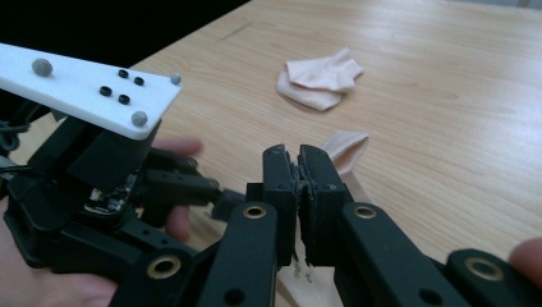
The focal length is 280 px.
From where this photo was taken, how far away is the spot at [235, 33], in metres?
~0.465 metres
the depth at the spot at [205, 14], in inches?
~23.3 inches
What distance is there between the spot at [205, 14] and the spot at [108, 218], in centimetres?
~58.6 centimetres
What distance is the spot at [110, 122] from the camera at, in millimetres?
~93 millimetres
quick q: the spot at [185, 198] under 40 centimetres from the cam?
yes
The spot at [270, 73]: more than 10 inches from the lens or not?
yes
